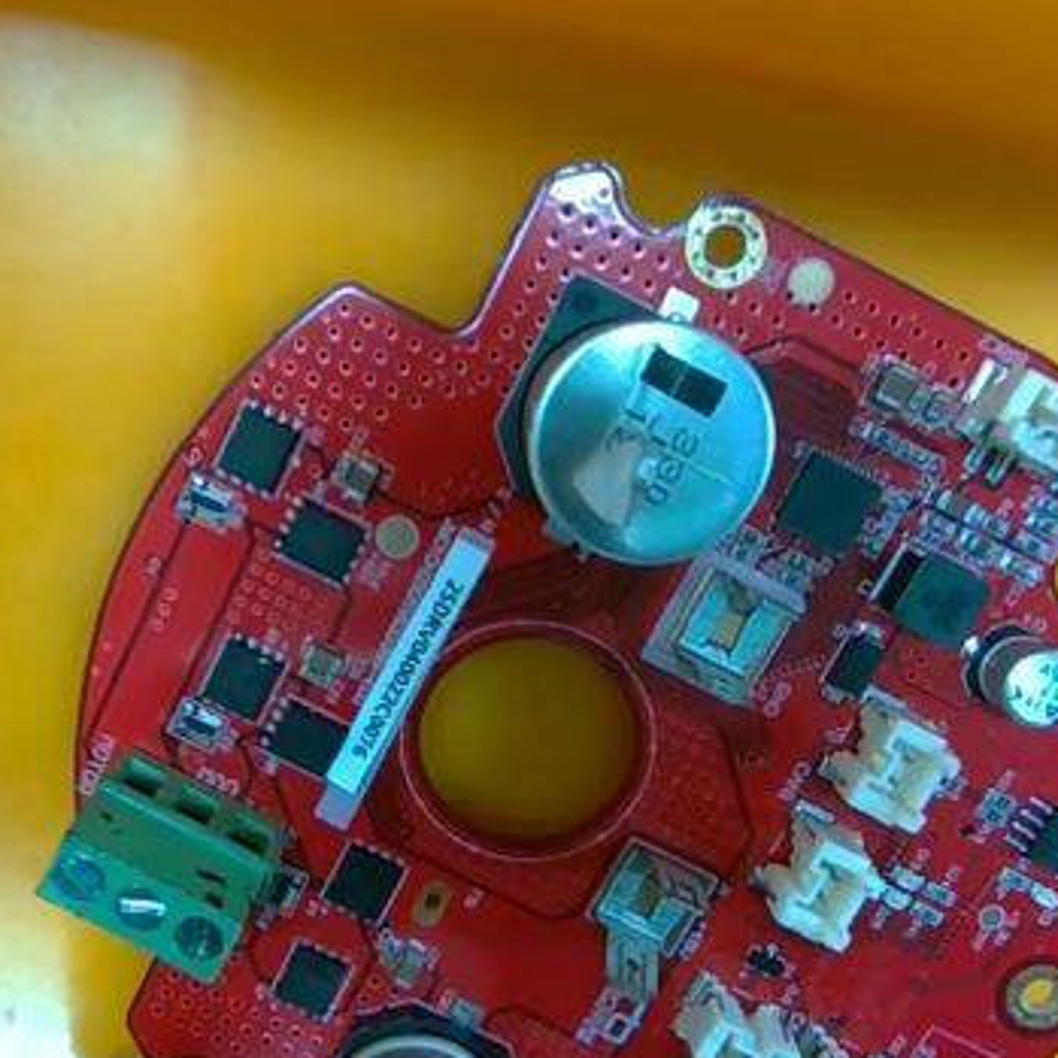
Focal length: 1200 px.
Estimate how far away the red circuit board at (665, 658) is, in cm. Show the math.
True span ≈ 7.2 cm
Edges: (494, 1039), (847, 256)
Span in pixels = sqrt((847 - 494)^2 + (1039 - 256)^2) = 859 px
Distance from the camera = focal length * true span / span in pixels = 1200 * 7.2 / 859 = 10.1 cm
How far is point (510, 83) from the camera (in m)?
0.09
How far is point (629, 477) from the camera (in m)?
0.08
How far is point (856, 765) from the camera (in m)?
0.09
